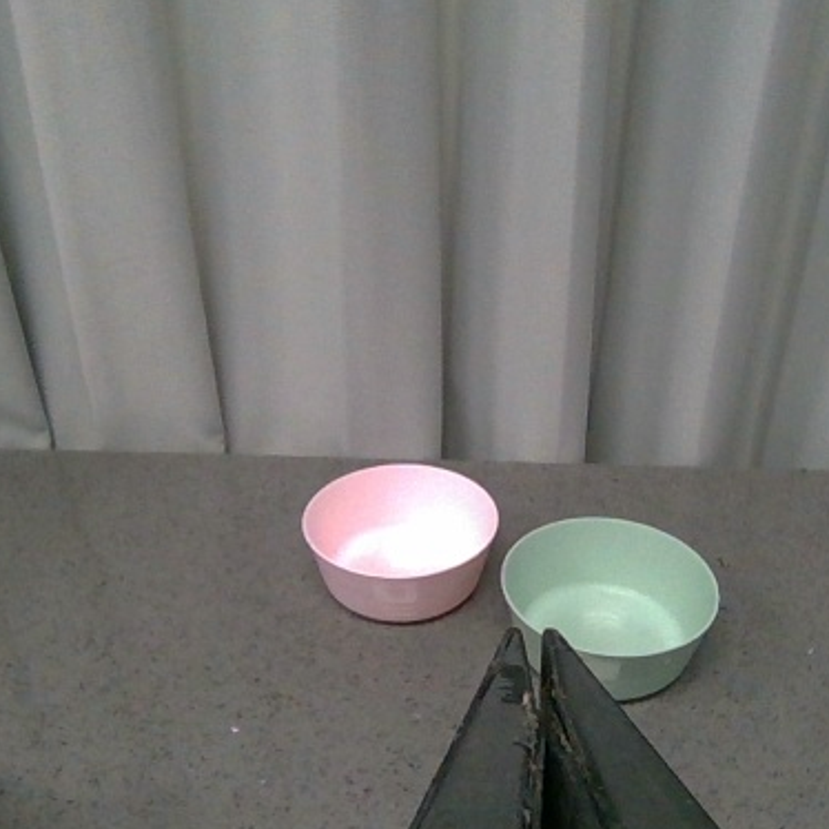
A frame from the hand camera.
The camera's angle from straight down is 62 deg.
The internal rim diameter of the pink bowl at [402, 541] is 4.5 inches.
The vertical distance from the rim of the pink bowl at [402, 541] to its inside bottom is 1.8 inches.
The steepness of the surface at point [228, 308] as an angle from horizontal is 89 deg.
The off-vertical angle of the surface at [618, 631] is 86 deg.
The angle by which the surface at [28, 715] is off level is 0 deg.
